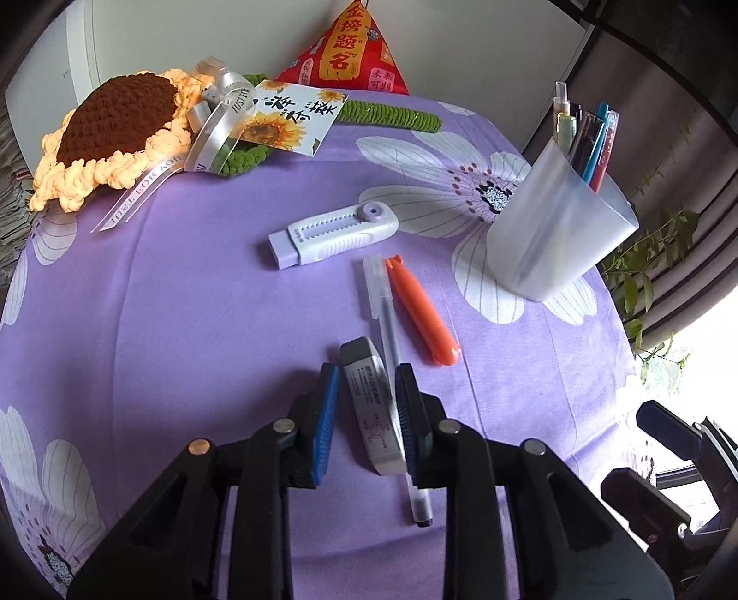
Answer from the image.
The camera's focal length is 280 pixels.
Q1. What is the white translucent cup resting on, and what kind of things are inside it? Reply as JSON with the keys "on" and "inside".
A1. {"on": "tablecloth", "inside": "pens"}

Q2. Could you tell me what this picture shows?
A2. A black robotic gripper reaches toward stationery on a table with a purple flowered cloth, with a crocheted sunflower, a red pouch and a cup of pens around the edges.

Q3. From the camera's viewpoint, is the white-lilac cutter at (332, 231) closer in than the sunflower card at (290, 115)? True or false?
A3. true

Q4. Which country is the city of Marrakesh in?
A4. Morocco

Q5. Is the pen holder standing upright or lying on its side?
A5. Standing upright

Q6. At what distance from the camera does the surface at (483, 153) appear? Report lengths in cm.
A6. Close to 27.1 cm.

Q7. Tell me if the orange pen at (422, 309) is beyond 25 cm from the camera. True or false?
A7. false

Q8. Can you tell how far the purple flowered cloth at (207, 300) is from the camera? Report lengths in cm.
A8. I'd estimate 13.4 cm.

